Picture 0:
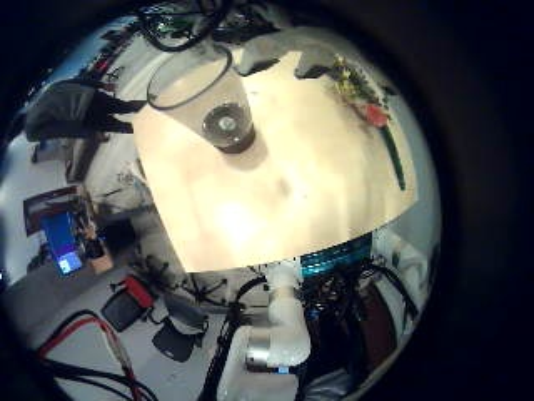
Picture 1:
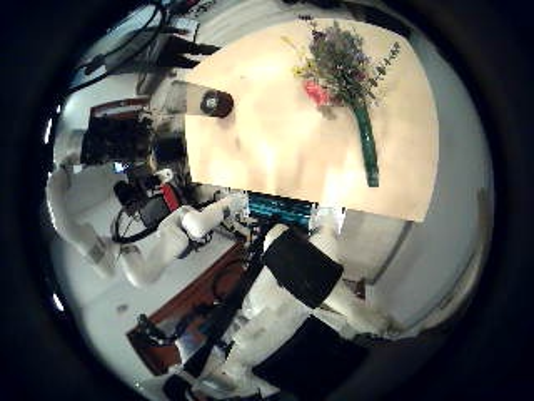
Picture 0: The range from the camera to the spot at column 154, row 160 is 409 mm.
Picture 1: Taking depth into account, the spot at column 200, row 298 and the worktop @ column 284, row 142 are 1717 mm apart.
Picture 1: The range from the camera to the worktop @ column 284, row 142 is 417 mm.
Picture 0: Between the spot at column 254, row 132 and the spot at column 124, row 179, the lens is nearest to the spot at column 254, row 132.
